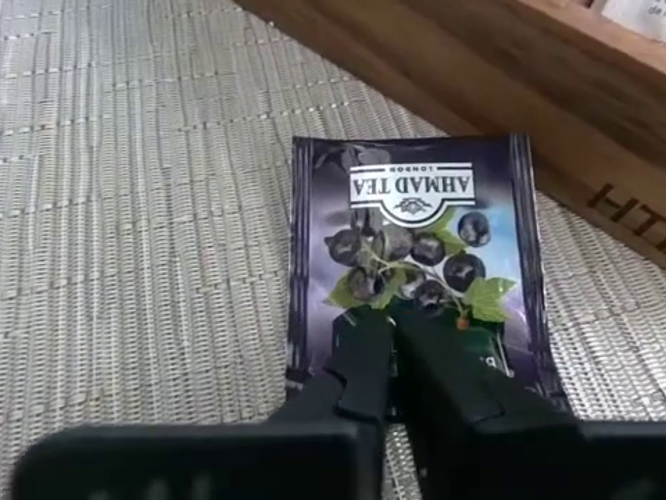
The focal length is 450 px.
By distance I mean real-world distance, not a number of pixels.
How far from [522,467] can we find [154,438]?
35 mm

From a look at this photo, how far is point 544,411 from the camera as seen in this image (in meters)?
0.06

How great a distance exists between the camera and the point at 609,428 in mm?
34

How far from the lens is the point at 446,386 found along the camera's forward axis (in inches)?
2.69

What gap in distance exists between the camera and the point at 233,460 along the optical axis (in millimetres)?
36

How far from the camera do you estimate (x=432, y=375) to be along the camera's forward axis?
0.07 metres

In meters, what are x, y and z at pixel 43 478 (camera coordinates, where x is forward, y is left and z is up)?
(0.037, 0.023, -0.018)

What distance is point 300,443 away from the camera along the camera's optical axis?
3.5cm

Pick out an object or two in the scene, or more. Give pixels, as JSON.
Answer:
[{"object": "tray", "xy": [618, 146]}, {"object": "dark purple tea sachet", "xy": [423, 238]}]

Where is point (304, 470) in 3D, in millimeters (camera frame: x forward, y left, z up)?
(36, 2, -17)

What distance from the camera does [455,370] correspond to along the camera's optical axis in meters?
0.07

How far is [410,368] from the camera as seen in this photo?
0.284ft
